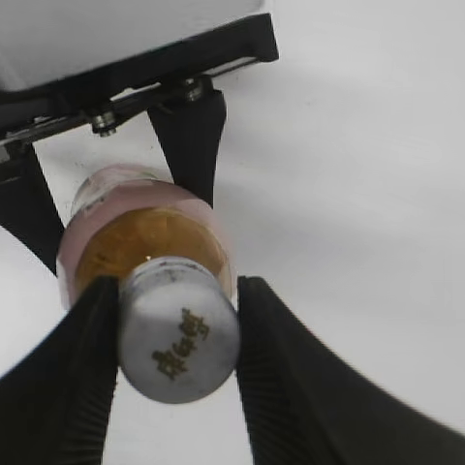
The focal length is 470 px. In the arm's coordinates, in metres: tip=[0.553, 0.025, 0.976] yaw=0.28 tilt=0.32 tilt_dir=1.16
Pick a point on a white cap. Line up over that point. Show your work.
White cap: at (179, 341)
Where the gripper would land: (179, 314)
Error right in the picture ≈ -0.003 m
Error up in the picture ≈ -0.002 m
Picture right, in the arm's axes = (cos(yaw), sin(yaw)) = (cos(0.28), sin(0.28)) = (0.961, 0.276)
Picture up, in the arm's axes = (-sin(yaw), cos(yaw)) = (-0.276, 0.961)
Move = error right × picture right + error up × picture up = -0.003 × (0.961, 0.276) + (-0.002) × (-0.276, 0.961) = (-0.002, -0.003) m
Goal = tip + move = (0.553, 0.025) + (-0.002, -0.003) = (0.551, 0.022) m
Length of the move = √((-0.002)² + (-0.003)²) = 0.004 m
Lined up already (within 0.02 m)? 0.004 < 0.02, so yes
